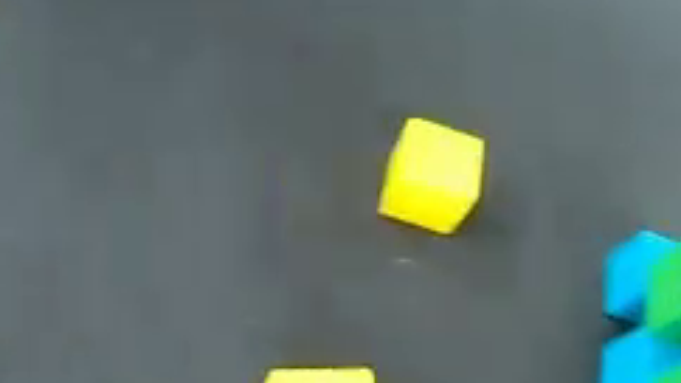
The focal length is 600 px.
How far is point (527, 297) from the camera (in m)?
0.233
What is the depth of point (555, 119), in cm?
28.9
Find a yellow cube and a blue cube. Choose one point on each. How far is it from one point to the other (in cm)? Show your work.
Yellow cube: pixel (437, 164), depth ≈ 22.0 cm
Blue cube: pixel (631, 263), depth ≈ 23.4 cm
Offset across the image ≈ 9.7 cm
Depth offset = 23.4 − 22.0 = 1.4 cm
Straight-line distance = √(offset across the image² + depth offset²) = √(9.7² + 1.4²) = 9.8 cm
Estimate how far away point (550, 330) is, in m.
0.228
